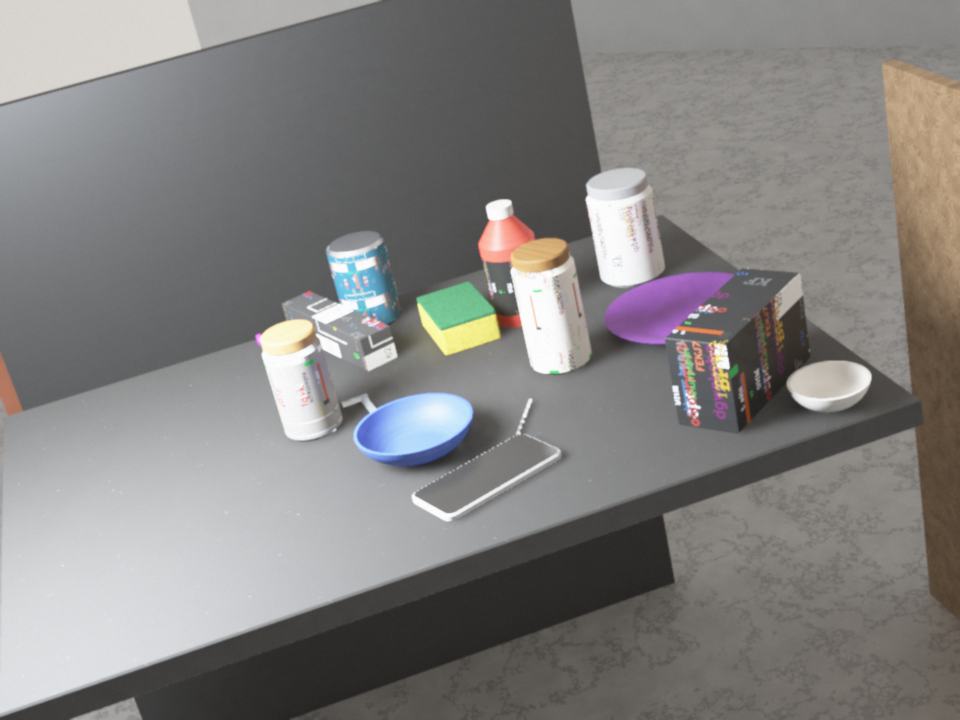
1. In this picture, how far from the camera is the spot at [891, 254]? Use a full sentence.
The distance from the camera to the spot at [891, 254] is 12.0 feet.
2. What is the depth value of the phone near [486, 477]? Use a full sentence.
Seen from the camera, the phone near [486, 477] lies at a depth of 4.8 feet.
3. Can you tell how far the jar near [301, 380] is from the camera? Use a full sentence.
The camera sees the jar near [301, 380] at a depth of 5.3 feet.
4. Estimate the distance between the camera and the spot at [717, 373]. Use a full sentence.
The spot at [717, 373] has a depth from the camera of 4.7 feet.
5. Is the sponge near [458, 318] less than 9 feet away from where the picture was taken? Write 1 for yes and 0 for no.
1
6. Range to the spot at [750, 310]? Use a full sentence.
The distance from the camera to the spot at [750, 310] is 4.9 feet.
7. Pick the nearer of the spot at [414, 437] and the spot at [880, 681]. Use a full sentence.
Of the spot at [414, 437] and the spot at [880, 681], the camera is closer to the spot at [414, 437].
